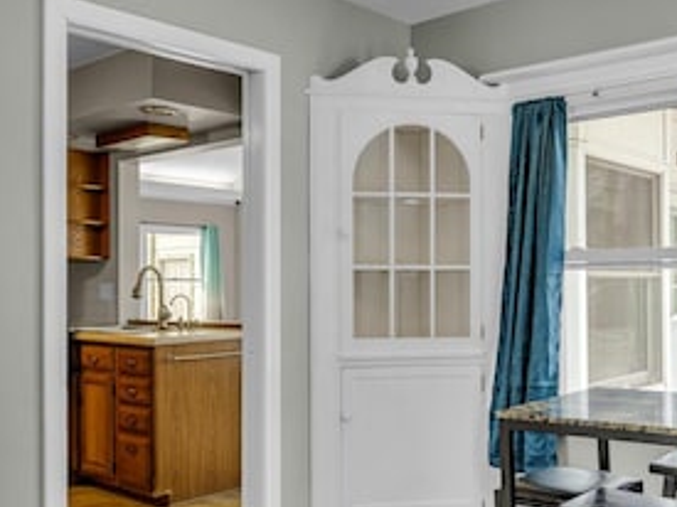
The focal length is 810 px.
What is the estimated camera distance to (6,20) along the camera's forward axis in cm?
302

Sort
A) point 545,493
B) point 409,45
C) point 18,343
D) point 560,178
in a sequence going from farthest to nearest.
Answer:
point 409,45 > point 560,178 > point 18,343 > point 545,493

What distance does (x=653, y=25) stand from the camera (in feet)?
10.9

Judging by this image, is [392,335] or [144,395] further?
[144,395]

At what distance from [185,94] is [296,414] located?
2317 mm

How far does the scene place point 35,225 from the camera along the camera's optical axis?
3.07 metres

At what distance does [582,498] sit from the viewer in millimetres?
2193

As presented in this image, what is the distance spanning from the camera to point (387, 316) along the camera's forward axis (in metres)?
3.91

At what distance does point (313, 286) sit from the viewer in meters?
3.86

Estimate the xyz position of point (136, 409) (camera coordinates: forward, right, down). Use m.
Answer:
(5.16, -1.15, 0.94)

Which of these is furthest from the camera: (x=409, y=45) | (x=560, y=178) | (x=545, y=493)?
(x=409, y=45)

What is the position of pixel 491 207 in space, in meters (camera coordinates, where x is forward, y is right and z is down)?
(3.88, 0.74, -0.22)

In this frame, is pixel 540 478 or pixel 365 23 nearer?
pixel 540 478

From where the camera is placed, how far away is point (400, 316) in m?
3.91

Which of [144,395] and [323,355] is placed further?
[144,395]

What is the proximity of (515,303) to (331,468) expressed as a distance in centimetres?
115

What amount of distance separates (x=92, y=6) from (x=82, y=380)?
3.05 metres

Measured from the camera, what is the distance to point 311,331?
385 centimetres

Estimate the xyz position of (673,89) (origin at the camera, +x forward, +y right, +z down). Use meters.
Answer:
(3.31, 1.43, -0.71)

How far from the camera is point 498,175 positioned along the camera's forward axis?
3.89 m

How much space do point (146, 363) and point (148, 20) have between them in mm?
2314

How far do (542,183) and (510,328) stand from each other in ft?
2.26

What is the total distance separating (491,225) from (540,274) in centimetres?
40
